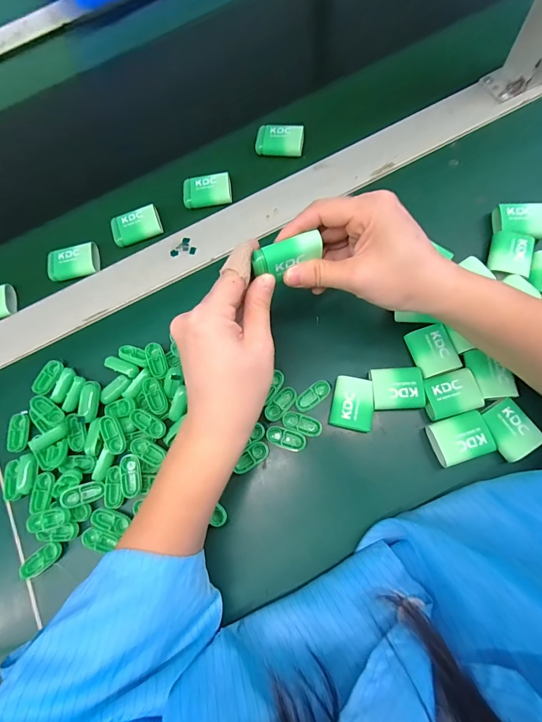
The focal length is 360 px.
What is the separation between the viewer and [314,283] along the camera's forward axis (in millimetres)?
253

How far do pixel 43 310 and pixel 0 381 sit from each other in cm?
8.0

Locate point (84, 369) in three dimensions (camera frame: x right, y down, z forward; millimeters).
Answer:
(-179, 9, 342)

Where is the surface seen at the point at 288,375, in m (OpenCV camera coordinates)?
(0.017, 0.014, 0.345)

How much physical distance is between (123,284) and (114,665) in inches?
12.10

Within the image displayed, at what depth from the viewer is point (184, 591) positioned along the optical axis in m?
0.226

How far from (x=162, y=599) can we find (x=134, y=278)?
0.285 m

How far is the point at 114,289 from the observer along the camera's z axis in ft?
1.197

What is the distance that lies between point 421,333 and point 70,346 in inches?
13.05

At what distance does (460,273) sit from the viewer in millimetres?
234

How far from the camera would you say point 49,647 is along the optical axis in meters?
0.200

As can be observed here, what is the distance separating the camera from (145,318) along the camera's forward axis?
1.193 ft

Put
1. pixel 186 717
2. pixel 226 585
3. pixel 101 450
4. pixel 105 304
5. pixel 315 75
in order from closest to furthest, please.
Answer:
pixel 186 717 → pixel 226 585 → pixel 101 450 → pixel 105 304 → pixel 315 75

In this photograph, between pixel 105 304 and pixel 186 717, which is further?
pixel 105 304

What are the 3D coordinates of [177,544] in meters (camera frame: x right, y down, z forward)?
(-0.057, 0.113, 0.219)

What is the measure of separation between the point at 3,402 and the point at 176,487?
0.753 ft

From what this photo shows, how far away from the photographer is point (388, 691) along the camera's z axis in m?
0.180

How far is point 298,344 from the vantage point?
1.137 feet

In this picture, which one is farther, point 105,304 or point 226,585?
point 105,304

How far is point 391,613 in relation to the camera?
0.213 meters

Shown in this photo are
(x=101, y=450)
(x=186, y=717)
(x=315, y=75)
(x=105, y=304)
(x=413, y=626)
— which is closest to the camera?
(x=186, y=717)

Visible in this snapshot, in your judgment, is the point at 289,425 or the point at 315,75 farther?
the point at 315,75

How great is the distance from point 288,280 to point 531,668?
0.249m
